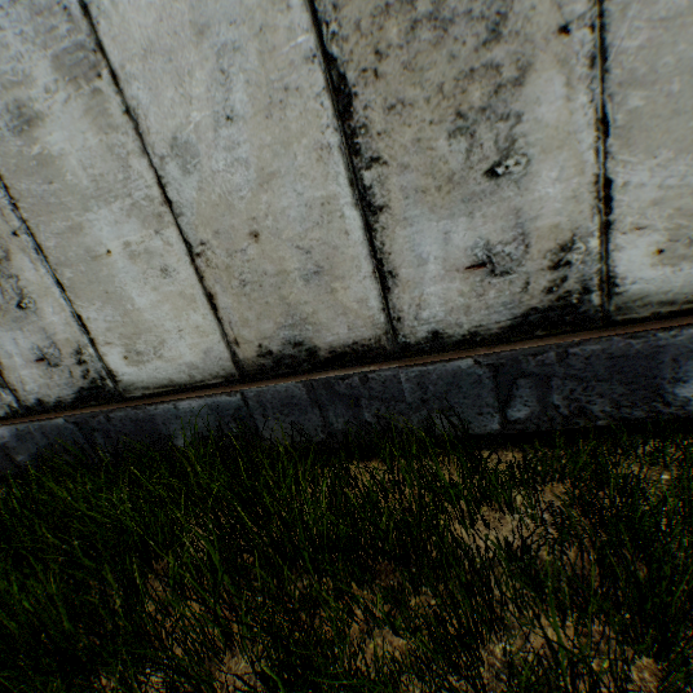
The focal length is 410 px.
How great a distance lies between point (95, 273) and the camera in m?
3.02

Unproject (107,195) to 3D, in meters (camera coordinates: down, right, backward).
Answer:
(-1.03, -1.63, -2.73)

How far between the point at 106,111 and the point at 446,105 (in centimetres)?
203

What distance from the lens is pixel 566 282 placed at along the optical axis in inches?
97.5

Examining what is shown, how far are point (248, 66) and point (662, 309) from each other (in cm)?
267

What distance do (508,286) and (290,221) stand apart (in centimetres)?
139

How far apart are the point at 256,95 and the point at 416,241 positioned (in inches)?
48.3

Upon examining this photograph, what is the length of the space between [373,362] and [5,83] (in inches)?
117

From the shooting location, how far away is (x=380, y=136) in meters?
2.30

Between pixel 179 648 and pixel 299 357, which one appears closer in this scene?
pixel 179 648

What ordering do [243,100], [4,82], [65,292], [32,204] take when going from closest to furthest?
[243,100] < [4,82] < [32,204] < [65,292]

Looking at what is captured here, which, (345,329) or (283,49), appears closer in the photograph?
(283,49)

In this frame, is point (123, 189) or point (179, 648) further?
point (123, 189)

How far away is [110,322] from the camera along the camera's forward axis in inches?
126

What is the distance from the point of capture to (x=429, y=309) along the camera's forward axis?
8.82ft

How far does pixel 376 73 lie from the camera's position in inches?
85.7

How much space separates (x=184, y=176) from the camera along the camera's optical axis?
258 cm

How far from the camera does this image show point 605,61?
2016 mm

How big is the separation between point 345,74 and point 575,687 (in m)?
2.93

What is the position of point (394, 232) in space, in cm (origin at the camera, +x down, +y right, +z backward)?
(-69, 28, -251)

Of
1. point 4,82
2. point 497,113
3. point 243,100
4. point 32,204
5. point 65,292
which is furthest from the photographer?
point 65,292

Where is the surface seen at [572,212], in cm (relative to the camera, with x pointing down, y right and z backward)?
(-72, 120, -231)

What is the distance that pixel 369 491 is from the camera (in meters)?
2.67
